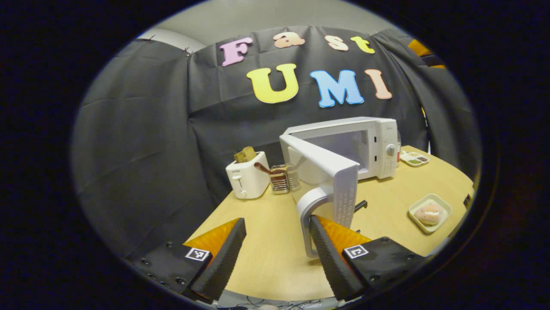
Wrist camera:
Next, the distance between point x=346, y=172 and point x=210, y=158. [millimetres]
997 millimetres.
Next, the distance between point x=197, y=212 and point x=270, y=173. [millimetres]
663 millimetres.
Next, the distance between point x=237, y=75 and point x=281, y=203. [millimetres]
1016 millimetres.
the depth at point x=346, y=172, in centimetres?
11.2 centimetres.
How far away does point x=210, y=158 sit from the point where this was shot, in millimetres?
945 millimetres.
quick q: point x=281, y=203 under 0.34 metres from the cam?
No.
